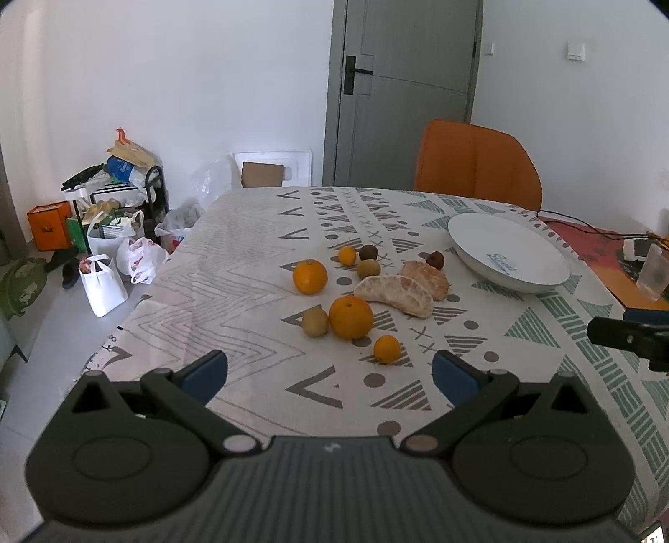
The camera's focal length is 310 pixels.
**Question:** A bar sliding in from the left side of the image would reach which one last, the brownish-green kiwi or the dark red round fruit at (435, 260)? Answer in JSON.
**Answer:** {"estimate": "the dark red round fruit"}

**Question:** After rotating this photo by 180 degrees, is the dark red round fruit at (435, 260) to the right or left of the brownish-green kiwi? Answer in JSON.
**Answer:** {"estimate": "left"}

**Question:** Calling sorted(objects, key=lambda o: o.y) on pixel coordinates with y pointing down, which is first, the small round tangerine at (386, 348) or the dark red round fruit at (435, 260)? Answer in JSON.
**Answer:** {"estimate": "the dark red round fruit"}

